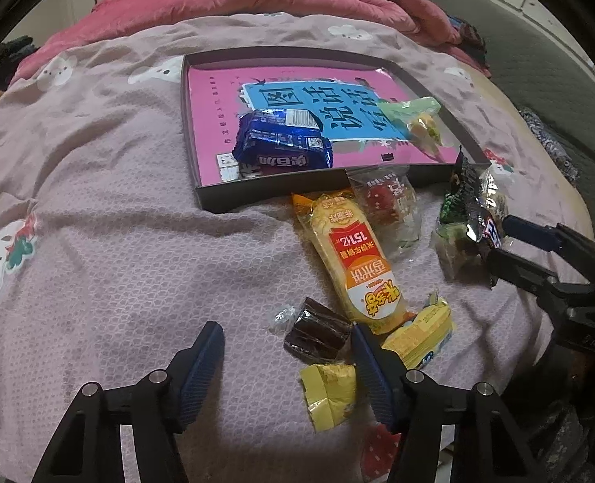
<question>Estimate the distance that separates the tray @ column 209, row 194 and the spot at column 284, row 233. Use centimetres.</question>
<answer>They're about 4.9 cm apart.</answer>
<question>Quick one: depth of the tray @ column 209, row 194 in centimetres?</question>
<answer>The depth is 13.1 cm.</answer>
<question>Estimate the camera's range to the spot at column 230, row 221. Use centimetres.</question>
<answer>Roughly 13.9 cm from the viewpoint.</answer>
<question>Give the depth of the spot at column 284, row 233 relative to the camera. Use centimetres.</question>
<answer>14.9 cm or so.</answer>
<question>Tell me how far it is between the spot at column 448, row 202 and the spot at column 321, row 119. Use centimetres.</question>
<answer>roughly 13.7 cm</answer>
